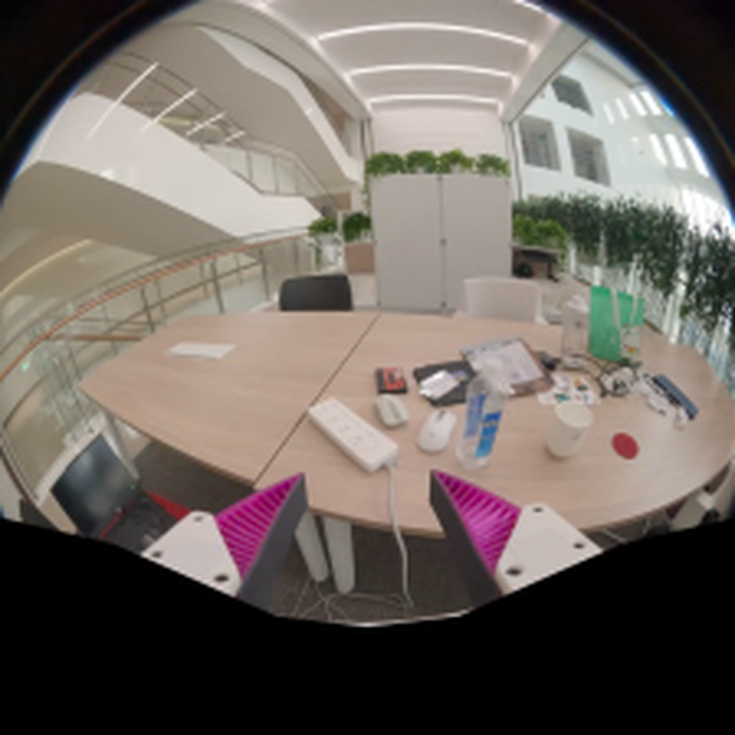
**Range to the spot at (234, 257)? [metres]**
The distance between the camera and the spot at (234, 257) comes out to 3.65m.

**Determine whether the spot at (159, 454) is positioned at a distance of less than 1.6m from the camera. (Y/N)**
N

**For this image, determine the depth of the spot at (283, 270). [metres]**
From the look of it, the spot at (283, 270) is 4.81m from the camera.

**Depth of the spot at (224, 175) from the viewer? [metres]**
The camera sees the spot at (224, 175) at a depth of 2.65m.

